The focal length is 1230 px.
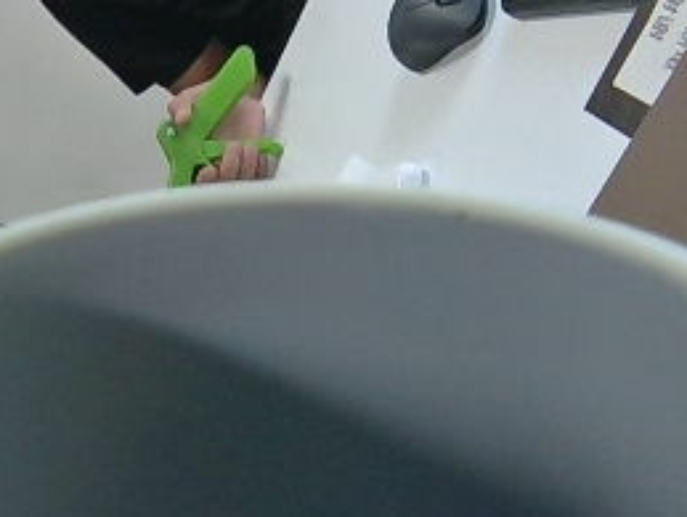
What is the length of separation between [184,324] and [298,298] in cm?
1.1

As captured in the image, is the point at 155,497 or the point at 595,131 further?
the point at 595,131

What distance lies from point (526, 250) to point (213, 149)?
1.066 m

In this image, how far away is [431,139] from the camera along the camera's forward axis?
0.932m

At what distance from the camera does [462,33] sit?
2.983 feet

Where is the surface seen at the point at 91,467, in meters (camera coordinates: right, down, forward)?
(-0.023, 0.019, 0.111)

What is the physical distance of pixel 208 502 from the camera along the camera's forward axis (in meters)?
0.118

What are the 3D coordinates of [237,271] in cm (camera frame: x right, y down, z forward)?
(-0.9, 0.1, 10.9)

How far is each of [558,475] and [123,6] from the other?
4.295 feet

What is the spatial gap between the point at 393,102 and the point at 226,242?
900mm

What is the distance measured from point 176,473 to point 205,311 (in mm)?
17

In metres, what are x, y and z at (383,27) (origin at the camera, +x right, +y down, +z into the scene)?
(0.033, -0.196, 1.055)

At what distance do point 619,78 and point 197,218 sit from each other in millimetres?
562

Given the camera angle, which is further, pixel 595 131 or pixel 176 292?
pixel 595 131

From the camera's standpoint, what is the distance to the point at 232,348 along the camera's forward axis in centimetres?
11.2

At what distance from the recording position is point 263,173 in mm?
1172

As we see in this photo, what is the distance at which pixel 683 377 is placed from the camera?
10.2 centimetres

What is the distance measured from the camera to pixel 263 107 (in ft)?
4.019

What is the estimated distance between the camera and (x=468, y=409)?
11.3 cm

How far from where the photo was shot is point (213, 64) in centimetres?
140.7
